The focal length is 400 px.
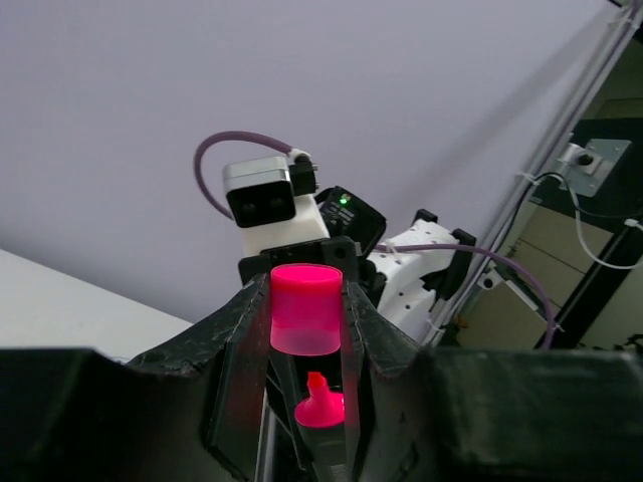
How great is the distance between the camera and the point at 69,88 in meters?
0.694

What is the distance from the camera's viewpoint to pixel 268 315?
10.4 cm

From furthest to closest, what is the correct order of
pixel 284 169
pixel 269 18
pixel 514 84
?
1. pixel 514 84
2. pixel 269 18
3. pixel 284 169

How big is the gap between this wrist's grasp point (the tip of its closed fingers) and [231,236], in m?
0.666

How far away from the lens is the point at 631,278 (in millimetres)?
2711

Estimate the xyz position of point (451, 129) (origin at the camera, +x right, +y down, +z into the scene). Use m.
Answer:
(0.245, -0.218, 0.741)

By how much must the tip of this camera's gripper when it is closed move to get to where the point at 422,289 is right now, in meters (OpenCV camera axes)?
(0.153, 0.049, 0.426)

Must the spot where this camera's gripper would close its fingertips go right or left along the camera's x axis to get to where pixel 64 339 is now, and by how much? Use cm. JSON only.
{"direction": "left", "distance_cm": 38.9}

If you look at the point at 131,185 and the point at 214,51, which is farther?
the point at 131,185

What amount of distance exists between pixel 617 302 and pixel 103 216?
3.243 metres

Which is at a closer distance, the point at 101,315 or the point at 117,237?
the point at 101,315

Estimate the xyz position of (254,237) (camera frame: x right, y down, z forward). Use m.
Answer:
(-0.046, -0.005, 0.271)

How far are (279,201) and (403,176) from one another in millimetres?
552

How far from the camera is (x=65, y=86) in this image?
0.693 meters

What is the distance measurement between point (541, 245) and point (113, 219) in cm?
349.3

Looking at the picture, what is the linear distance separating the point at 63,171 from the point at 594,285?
331.1cm

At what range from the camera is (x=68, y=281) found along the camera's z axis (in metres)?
0.734

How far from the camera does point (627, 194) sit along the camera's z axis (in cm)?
66.2

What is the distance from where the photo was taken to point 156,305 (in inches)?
32.48

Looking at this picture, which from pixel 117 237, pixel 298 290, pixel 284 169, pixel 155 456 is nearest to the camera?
pixel 155 456

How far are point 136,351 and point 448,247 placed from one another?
52.1cm

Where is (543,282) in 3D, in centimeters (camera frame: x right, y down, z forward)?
(180.3, 31.0, 318.9)

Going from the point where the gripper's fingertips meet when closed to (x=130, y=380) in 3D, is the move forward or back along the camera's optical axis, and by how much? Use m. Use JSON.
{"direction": "back", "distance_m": 0.117}

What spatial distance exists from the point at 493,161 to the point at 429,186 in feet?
0.435

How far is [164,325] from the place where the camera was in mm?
745

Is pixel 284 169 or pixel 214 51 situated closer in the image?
pixel 284 169

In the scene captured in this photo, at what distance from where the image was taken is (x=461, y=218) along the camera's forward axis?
2.616 ft
